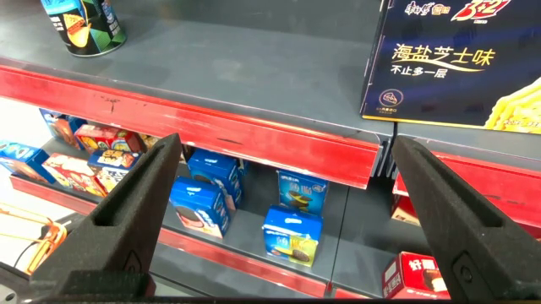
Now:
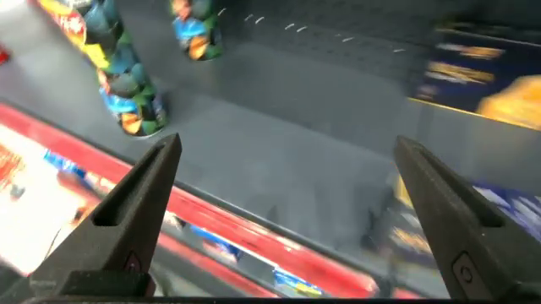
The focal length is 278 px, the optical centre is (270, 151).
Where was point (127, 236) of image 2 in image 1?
on the gripper
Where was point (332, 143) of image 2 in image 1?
[311, 38]
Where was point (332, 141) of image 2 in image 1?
[310, 36]
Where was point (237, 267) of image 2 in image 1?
[224, 242]
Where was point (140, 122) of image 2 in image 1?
[88, 29]
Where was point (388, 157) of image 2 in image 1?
[373, 42]
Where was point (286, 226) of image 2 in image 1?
[269, 108]
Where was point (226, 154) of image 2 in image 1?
[193, 59]
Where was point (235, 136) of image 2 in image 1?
[202, 44]
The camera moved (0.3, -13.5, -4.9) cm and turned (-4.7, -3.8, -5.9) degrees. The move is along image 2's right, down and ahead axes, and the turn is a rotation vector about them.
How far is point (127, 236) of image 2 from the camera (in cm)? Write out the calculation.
In image 1: it moves with the camera, so can't triangulate
Estimated depth ≈ 7.3 cm
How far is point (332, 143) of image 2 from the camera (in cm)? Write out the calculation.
In image 1: (311, 38)
Lens distortion: small
Without the rotation = (311, 38) rotated by (4.7, 3.8, 5.9) degrees = (345, 15)
Parallax in y = 15 − 143 = -128 px
Pixels from centre = 15 − 151 = -136 px
Depth = (focal length × move down − pixels from centre × move ahead) ÷ parallax = (278 × (-13.5) − (-136) × (-4.9)) ÷ (-128) = (-3753 − 666.4) ÷ (-128) = -4419.4 ÷ (-128) = 34.5 cm
